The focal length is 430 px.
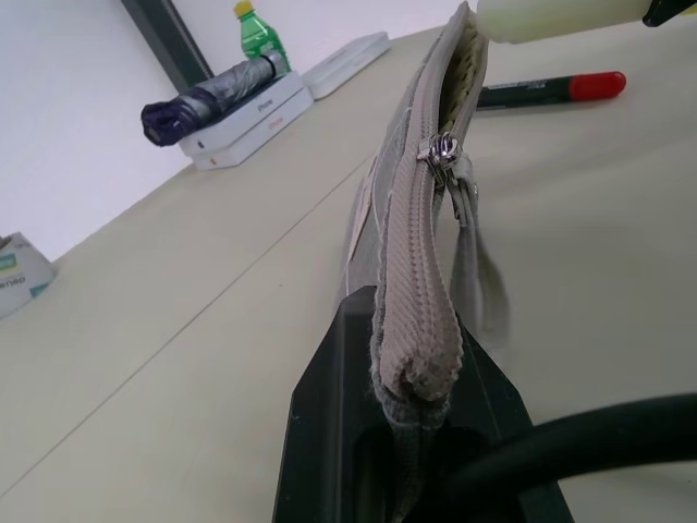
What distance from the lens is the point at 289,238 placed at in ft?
1.077

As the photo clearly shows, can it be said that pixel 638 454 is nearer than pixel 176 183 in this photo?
Yes

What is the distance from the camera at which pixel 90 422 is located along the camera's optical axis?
247 millimetres

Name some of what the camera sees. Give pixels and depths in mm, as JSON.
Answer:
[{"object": "red marker", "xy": [550, 89], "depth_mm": 314}]

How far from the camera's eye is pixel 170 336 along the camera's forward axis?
0.942ft

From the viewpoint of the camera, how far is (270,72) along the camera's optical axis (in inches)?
24.21

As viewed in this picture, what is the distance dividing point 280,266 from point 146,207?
0.356 m

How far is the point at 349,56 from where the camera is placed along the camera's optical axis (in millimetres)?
656

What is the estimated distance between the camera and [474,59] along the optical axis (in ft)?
0.434

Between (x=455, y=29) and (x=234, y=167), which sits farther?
(x=234, y=167)

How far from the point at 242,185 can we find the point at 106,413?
28.9 centimetres

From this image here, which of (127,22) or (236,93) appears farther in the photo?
(127,22)

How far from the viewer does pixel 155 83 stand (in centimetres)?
89.6

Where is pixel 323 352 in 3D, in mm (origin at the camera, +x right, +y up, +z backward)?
(-4, -14, -69)

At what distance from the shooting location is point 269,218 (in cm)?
37.1

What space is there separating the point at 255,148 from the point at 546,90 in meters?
0.357

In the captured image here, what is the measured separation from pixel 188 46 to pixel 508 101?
75.5cm

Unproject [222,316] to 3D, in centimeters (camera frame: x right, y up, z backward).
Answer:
(-8.1, -3.4, -28.0)
